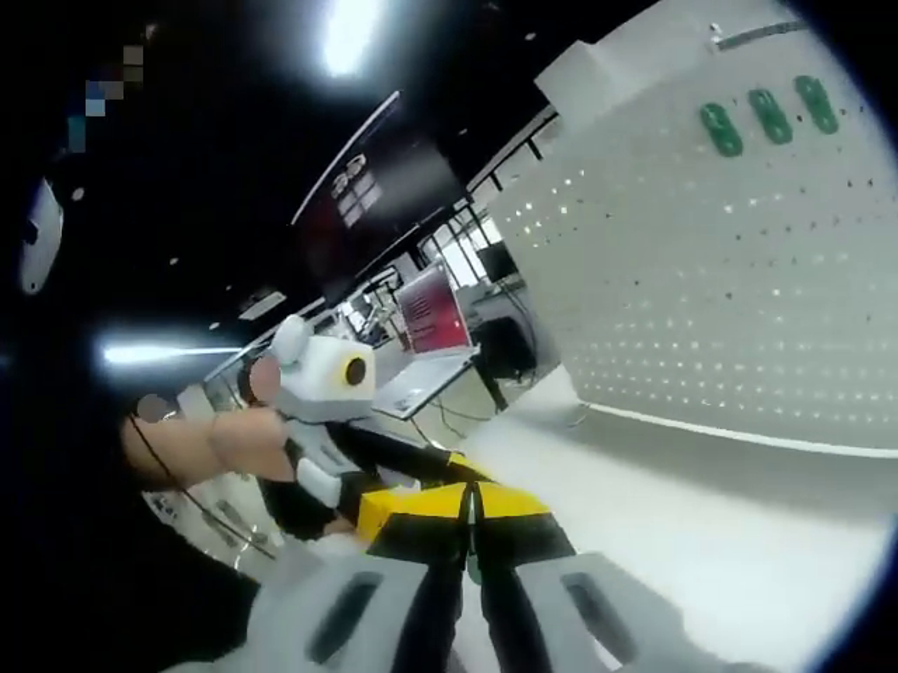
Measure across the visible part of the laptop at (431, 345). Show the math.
True size ≈ 33.7 cm
Edges: (419, 410), (446, 273)
Size in pixels = √((446 - 419)² + (410 - 273)²) = 140 px
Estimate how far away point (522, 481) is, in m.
0.397
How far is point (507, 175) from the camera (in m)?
4.167
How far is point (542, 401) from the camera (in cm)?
58.7
